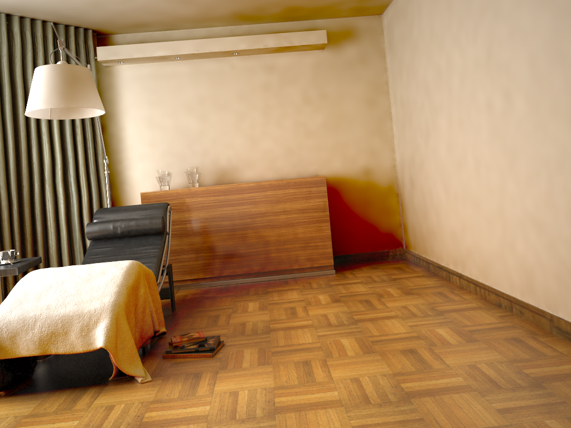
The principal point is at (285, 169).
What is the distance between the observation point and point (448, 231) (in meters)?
3.75

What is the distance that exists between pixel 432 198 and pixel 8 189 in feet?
11.4

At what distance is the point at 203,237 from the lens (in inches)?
174

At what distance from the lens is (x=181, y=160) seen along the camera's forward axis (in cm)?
486

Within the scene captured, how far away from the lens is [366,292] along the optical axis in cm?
367

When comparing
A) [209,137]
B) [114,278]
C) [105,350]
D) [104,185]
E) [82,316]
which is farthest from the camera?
[209,137]

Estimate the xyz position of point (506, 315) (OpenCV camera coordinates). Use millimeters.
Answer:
(1262, 834, 2812)

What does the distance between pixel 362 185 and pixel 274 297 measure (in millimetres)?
1677

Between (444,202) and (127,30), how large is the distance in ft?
10.9

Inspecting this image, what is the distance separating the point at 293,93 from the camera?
494 centimetres

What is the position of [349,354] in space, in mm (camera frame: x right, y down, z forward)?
(314, 911, 2423)

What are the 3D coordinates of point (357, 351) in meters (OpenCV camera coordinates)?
(0.36, 0.91, 2.46)

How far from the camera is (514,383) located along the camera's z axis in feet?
6.38

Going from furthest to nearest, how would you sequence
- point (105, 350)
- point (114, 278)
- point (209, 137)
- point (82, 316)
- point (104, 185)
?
point (209, 137) > point (104, 185) > point (105, 350) > point (114, 278) > point (82, 316)

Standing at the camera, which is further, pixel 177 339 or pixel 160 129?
pixel 160 129

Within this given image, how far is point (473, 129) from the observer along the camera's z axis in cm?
316

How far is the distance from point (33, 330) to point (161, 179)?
2.32 metres

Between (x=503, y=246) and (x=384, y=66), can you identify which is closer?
(x=503, y=246)

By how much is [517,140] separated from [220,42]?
2950mm

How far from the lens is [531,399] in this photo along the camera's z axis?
1.81 metres

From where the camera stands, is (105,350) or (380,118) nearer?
(105,350)

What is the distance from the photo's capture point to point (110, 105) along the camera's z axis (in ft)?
15.9

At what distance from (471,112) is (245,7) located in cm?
229
